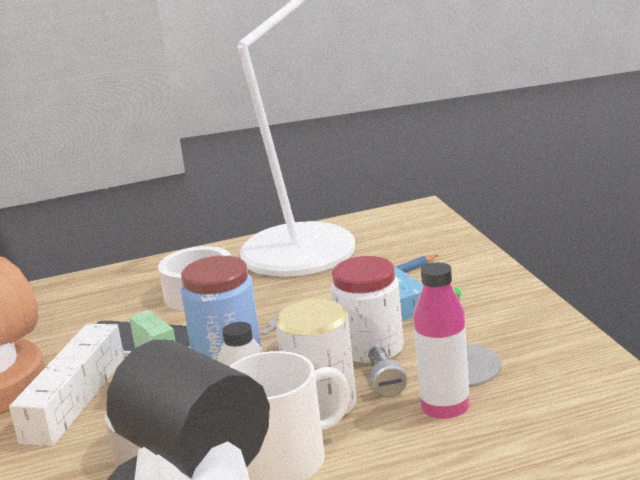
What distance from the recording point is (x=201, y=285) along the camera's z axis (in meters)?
1.16

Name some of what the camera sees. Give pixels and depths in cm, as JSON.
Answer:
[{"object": "can", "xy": [320, 345], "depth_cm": 105.7}, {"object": "mug", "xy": [291, 414], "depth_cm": 97.9}]

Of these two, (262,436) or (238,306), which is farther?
(238,306)

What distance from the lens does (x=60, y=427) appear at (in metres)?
1.12

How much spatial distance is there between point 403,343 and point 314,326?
19.3cm

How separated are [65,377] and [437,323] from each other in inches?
16.04

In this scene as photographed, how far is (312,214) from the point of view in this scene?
3574 mm

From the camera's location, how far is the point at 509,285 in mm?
1341

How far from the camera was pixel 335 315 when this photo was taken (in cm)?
107.5

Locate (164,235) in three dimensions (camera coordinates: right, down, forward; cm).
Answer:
(-51.7, -1.5, 353.9)

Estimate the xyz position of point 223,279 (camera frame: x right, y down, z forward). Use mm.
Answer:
(-105, 43, 1161)

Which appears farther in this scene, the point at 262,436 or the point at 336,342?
the point at 336,342

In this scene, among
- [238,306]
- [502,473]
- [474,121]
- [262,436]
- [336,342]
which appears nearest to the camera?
[262,436]

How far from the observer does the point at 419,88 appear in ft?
15.16

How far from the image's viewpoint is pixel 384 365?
1.12 meters

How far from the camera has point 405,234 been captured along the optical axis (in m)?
1.52

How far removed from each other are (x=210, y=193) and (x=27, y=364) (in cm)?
267.8

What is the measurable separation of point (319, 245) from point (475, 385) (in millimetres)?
408
